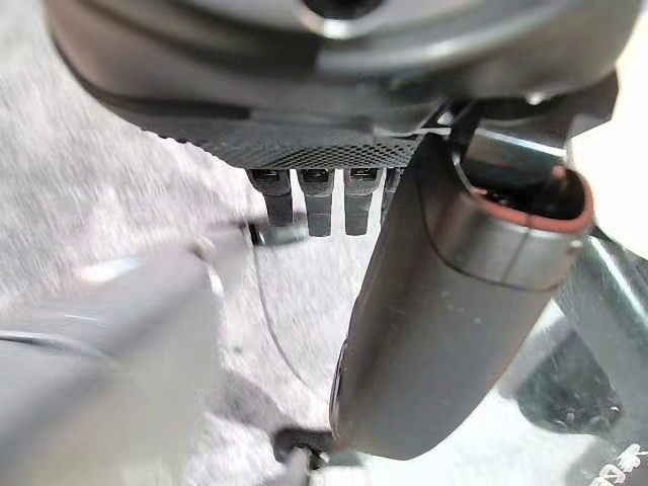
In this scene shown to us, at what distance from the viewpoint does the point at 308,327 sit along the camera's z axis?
594mm

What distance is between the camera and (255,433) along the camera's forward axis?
0.61 m

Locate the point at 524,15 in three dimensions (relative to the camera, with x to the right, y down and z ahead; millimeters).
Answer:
(23, -30, 37)

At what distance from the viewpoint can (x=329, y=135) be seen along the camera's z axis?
2.38 inches

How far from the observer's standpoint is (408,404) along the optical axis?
0.08 metres

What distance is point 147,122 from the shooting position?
2.20 inches

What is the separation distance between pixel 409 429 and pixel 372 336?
0.03m

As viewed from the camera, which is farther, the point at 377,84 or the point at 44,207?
the point at 44,207

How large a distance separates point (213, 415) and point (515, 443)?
2.050ft

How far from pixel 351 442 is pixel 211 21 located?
0.11 meters

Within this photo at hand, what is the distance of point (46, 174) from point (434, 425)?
0.72 metres

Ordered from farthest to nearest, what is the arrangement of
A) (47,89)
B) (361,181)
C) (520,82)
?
(47,89), (361,181), (520,82)

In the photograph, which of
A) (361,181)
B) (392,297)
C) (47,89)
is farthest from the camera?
(47,89)

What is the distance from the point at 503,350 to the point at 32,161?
75.7cm

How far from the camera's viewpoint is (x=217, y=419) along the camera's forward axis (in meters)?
0.60

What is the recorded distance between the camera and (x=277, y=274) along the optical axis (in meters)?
0.58

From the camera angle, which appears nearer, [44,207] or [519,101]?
[519,101]

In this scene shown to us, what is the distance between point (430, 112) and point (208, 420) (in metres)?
0.70

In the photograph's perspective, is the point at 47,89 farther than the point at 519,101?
Yes

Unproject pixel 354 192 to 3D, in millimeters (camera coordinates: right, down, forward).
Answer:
(8, -31, 149)

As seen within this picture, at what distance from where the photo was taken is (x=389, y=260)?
65 mm

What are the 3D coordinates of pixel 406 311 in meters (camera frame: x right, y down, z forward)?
(0.014, 0.011, 0.063)

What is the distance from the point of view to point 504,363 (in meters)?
0.07
